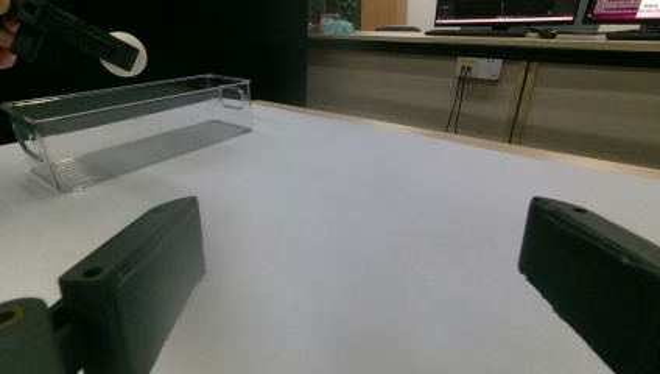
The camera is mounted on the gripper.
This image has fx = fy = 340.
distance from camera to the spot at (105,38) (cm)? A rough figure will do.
29 centimeters
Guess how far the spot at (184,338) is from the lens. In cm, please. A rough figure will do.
18 centimeters
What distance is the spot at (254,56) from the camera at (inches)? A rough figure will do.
49 inches
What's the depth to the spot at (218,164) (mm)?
395 millimeters
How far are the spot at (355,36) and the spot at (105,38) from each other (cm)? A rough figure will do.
152 centimeters
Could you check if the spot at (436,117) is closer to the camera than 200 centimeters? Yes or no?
Yes
